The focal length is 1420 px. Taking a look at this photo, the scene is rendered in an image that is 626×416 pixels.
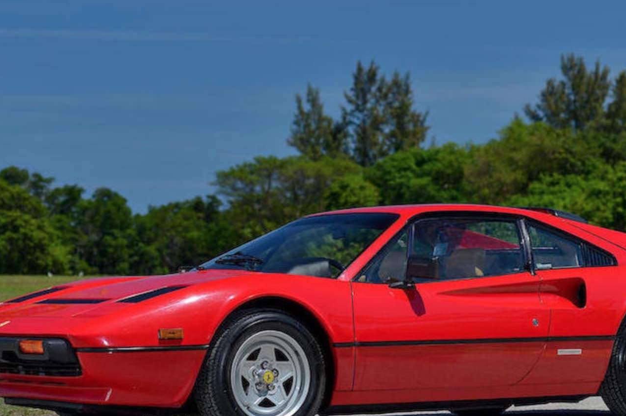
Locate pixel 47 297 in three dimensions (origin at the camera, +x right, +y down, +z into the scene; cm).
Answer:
(-156, 53, 830)

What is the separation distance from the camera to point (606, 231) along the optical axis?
31.1 feet

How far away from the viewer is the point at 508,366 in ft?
28.2

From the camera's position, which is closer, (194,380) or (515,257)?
(194,380)

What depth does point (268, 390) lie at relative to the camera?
7879 mm

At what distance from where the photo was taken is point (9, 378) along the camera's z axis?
787 cm

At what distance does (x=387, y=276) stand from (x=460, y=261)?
593 millimetres

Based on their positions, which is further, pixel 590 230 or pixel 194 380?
pixel 590 230

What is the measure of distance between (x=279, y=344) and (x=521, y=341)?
64.5 inches

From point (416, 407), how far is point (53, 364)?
221cm

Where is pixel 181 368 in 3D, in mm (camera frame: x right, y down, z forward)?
(-703, 860, 7582)

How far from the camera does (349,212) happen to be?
9209 millimetres

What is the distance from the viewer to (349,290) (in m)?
8.17

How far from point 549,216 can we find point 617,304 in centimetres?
75

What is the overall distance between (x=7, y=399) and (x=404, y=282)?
7.89 feet

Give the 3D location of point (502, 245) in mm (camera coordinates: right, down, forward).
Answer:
(1202, 235, 9034)

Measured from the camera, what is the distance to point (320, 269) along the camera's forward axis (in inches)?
328

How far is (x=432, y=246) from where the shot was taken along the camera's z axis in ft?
28.9

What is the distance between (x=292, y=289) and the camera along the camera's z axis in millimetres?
7974

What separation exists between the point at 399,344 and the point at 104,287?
5.70 feet
